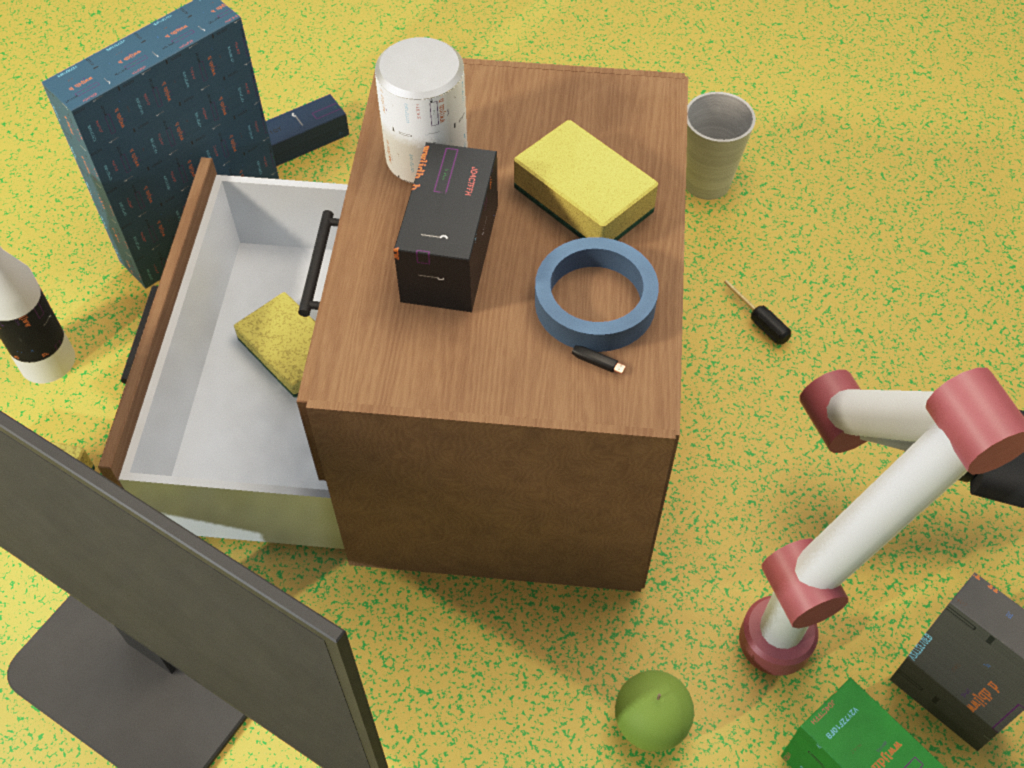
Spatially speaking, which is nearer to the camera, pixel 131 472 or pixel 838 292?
pixel 131 472

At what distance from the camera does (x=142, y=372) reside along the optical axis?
1.128 metres

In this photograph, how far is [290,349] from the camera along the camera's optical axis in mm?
1266

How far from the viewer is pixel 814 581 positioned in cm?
97.7

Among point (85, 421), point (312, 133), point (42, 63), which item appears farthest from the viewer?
point (42, 63)

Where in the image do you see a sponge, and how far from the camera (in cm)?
(278,339), 127.3 cm

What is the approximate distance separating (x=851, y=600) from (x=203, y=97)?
833 millimetres

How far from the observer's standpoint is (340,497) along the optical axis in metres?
1.047

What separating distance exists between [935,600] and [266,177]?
0.865 m

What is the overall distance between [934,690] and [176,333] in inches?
31.40

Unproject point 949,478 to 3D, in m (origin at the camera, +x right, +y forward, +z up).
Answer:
(0.322, 0.868, -0.069)

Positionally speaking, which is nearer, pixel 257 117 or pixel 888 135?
pixel 257 117

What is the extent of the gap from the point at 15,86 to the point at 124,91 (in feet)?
1.576

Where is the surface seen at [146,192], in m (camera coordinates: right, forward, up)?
(-0.391, 1.263, 0.205)

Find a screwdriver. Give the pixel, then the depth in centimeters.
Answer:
(765, 319), 130.8 centimeters

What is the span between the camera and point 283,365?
1.254 m

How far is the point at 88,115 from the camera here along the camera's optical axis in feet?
3.757

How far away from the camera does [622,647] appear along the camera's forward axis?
1121 millimetres

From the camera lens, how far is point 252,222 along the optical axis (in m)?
1.349
